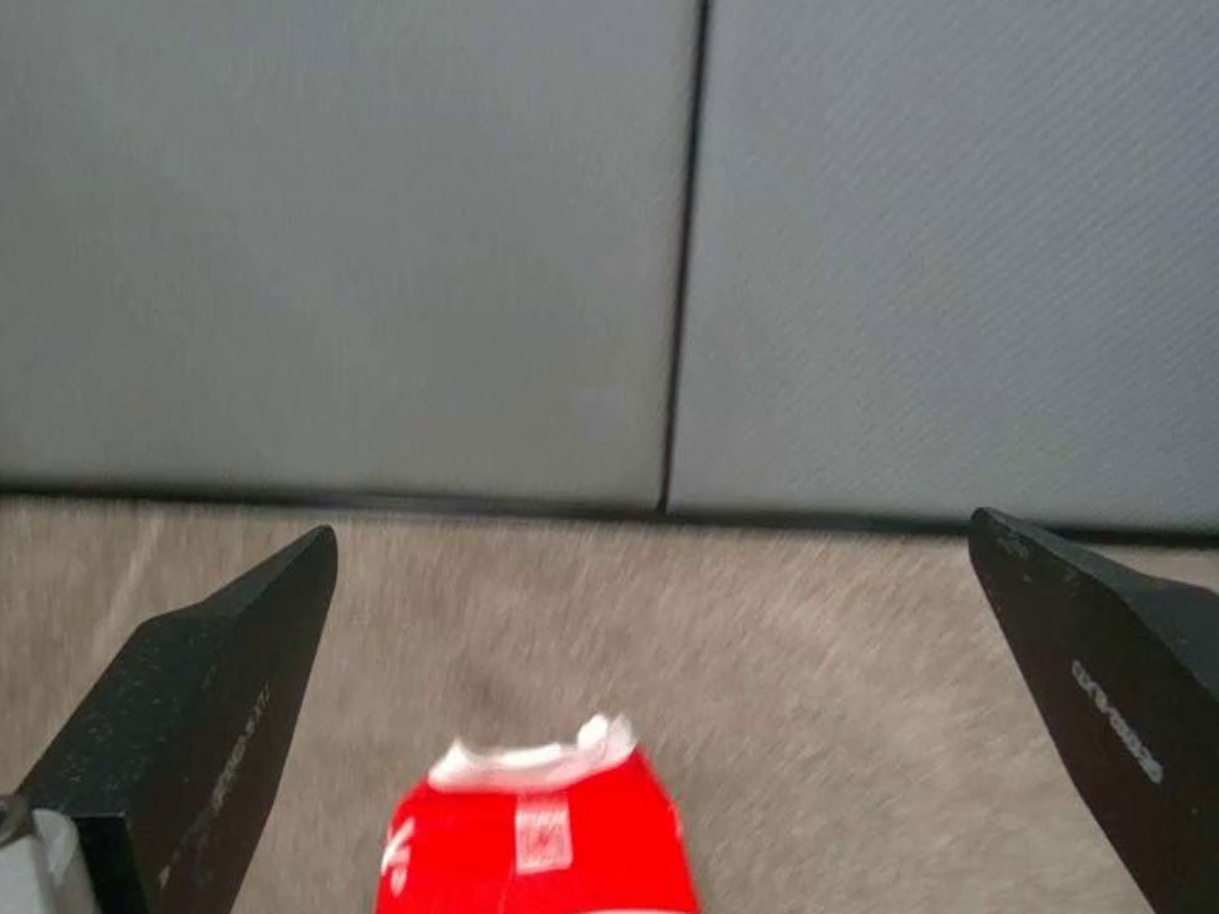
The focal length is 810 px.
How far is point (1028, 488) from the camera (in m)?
0.595
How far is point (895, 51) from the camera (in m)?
0.427
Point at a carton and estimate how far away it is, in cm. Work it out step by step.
Location: (534, 873)
Edge pixels: (376, 892), (683, 830)
Size in pixels = sqrt((683 - 376)**2 + (892 - 830)**2) = 313 px
Actual size ~ 15.7 cm
Distance = focal length * actual size / size in pixels = 810 * 15.7 / 313 = 40.6 cm
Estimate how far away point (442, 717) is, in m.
0.483
